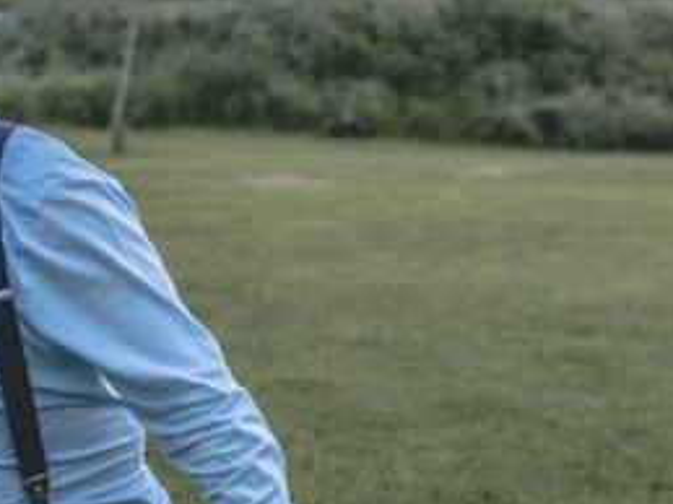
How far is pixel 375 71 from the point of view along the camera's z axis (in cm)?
3255

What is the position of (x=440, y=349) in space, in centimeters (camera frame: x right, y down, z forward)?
(62, 59, 1428)

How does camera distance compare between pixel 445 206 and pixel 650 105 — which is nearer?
pixel 445 206

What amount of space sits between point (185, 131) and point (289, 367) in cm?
1730

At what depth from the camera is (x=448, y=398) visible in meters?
12.8

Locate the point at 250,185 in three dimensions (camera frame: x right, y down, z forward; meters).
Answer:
(-0.84, -0.65, 23.29)

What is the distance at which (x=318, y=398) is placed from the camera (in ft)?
41.7

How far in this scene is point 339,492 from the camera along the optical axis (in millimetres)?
10635

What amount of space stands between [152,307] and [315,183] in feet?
66.2

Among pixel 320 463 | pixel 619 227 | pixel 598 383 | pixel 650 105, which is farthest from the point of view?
pixel 650 105

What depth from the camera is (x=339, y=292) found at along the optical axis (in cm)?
1644

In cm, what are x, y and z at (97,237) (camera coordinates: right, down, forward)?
(-36, -2, 355)

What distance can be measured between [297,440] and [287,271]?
557cm

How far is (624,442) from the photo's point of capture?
11803 millimetres

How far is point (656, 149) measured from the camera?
97.7 ft

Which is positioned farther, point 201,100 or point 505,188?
point 201,100

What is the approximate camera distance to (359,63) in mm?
32759

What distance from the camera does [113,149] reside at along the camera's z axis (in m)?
26.6

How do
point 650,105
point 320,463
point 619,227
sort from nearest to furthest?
point 320,463 < point 619,227 < point 650,105

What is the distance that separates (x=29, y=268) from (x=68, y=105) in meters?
27.4

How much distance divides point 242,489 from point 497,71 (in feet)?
93.9

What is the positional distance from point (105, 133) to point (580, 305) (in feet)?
46.0
